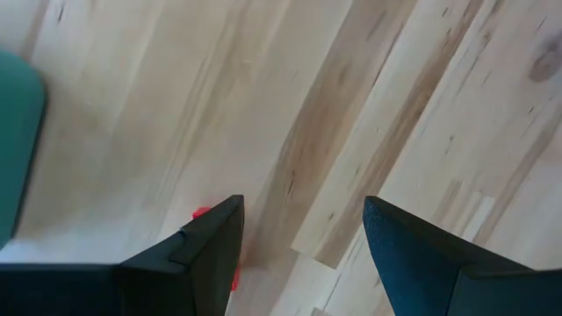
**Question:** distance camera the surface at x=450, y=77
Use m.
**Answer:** 0.222

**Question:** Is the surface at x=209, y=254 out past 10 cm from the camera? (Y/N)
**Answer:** N

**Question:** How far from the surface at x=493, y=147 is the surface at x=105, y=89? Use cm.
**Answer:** 32.2

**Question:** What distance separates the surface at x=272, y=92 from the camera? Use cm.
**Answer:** 23.1

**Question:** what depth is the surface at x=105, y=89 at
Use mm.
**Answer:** 237

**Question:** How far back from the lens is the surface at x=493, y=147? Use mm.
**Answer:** 227

